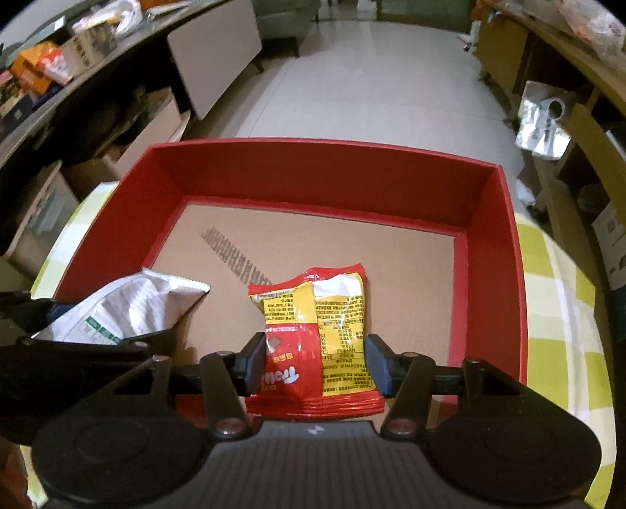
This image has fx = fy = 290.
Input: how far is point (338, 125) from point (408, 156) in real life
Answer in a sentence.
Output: The actual distance between point (408, 156) and point (338, 125) is close to 67.8 centimetres.
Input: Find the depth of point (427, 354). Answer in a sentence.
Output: Relative to the camera, point (427, 354) sits at a depth of 17.4 centimetres.
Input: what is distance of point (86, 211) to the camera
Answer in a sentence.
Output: Along the camera's viewing axis, point (86, 211) is 29.7 centimetres out.
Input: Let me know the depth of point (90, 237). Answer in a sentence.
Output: In this image, the depth of point (90, 237) is roughly 17.5 centimetres.
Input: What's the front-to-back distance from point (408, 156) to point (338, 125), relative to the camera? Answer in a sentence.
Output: The difference in camera distance, point (338, 125) minus point (408, 156), is 58.6 centimetres.
